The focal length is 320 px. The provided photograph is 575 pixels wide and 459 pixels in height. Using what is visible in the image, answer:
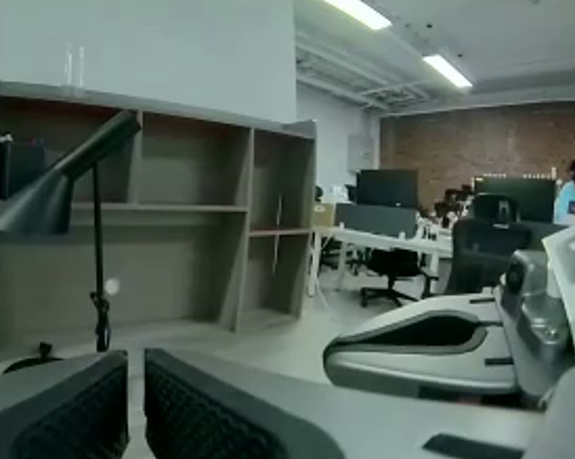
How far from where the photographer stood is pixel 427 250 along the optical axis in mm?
2817

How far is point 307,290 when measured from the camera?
365.9 cm

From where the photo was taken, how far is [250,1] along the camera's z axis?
93.5 cm

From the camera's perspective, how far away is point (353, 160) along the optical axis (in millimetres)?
5543

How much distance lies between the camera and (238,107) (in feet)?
3.068

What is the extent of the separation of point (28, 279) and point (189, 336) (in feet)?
1.418

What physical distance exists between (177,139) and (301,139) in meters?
0.383

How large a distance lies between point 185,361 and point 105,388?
0.027 m

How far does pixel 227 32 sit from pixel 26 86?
0.637 metres

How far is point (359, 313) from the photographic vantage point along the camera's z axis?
132.21 inches

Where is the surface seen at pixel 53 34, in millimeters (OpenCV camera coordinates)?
(-502, -474, 518)

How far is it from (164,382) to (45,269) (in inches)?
27.25

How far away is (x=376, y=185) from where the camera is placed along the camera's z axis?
3314mm

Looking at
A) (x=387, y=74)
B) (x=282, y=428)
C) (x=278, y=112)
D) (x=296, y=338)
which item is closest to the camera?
(x=282, y=428)

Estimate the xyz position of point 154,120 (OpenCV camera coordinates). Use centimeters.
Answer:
(-29.0, -25.5, 66.1)

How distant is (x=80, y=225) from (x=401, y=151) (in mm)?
5898

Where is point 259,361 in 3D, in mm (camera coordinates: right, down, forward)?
(-50, 308, 747)

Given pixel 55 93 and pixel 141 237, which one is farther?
pixel 141 237

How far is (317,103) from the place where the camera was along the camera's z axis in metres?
4.849

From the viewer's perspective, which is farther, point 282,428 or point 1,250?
point 1,250

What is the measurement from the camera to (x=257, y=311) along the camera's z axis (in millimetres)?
1057

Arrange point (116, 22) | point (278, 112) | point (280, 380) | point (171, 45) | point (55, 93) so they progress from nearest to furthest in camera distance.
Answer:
1. point (280, 380)
2. point (55, 93)
3. point (116, 22)
4. point (171, 45)
5. point (278, 112)

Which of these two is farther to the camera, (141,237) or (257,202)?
(257,202)
